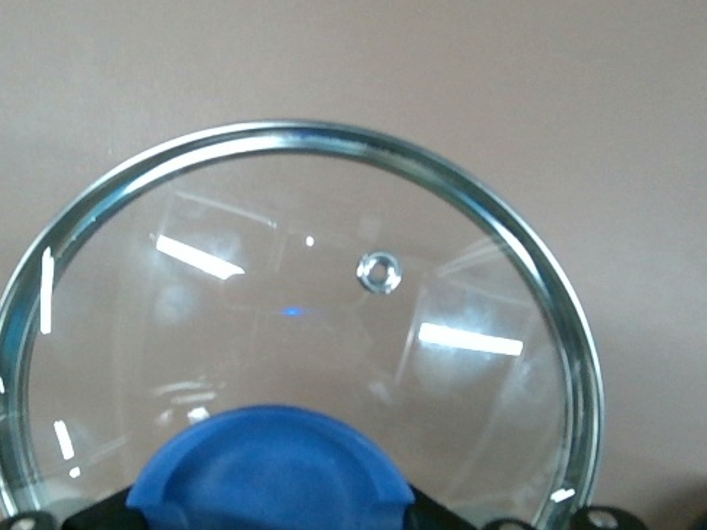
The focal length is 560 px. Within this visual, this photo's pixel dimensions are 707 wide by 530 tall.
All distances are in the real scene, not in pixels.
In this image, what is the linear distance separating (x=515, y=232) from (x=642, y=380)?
1.183 ft

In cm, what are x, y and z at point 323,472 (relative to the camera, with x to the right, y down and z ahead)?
(-0.7, 4.6, 12.3)

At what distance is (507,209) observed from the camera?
0.16 m

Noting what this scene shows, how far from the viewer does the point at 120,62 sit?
16.24 inches

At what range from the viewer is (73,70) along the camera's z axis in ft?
1.35

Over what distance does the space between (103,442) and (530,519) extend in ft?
0.69

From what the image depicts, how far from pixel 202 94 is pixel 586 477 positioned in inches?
14.28

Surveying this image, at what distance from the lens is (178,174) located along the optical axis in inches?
6.37

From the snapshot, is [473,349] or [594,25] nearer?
[473,349]

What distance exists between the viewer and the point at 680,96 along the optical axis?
447 mm

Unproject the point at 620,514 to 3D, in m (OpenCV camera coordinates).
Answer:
(0.050, 0.047, 0.106)

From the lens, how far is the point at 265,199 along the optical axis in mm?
340

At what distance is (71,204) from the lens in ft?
0.53

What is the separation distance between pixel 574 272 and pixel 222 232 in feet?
0.92

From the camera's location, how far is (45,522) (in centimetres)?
10.4

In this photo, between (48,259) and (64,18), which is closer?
(48,259)
